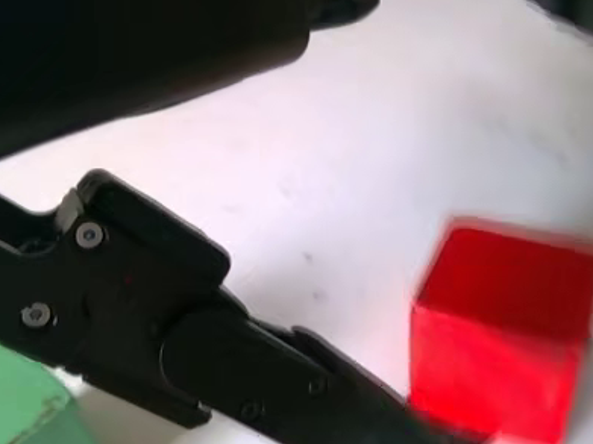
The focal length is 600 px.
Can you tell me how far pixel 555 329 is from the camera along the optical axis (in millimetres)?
165

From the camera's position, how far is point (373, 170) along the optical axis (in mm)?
274

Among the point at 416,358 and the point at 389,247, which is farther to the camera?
the point at 389,247

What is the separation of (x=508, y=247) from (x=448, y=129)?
116mm

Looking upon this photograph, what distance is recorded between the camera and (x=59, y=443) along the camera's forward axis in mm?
162

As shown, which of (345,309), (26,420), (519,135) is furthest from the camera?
(519,135)

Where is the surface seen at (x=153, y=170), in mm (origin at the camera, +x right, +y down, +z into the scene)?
(-71, -26, 291)

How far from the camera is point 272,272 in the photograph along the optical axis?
24.0cm

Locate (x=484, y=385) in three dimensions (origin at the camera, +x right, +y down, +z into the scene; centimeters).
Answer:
(5.4, 4.8, 18.0)

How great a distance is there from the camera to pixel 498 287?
17.7 centimetres

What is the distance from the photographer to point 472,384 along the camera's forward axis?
18.1 cm

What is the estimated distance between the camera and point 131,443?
19.9 cm

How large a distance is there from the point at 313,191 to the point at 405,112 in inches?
2.78

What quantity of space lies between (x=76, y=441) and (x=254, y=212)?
4.84 inches

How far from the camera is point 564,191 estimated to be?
262 millimetres

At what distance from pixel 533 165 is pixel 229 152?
0.141 m

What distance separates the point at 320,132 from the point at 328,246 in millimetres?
72

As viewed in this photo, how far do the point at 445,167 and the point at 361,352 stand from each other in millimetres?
102

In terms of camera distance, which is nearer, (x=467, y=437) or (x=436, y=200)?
(x=467, y=437)

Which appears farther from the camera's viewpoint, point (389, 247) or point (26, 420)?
point (389, 247)

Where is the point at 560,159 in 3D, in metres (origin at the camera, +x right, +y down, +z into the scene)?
(0.120, -0.029, 0.277)

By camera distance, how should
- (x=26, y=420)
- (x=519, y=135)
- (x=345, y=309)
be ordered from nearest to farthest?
1. (x=26, y=420)
2. (x=345, y=309)
3. (x=519, y=135)

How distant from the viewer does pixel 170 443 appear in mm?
198
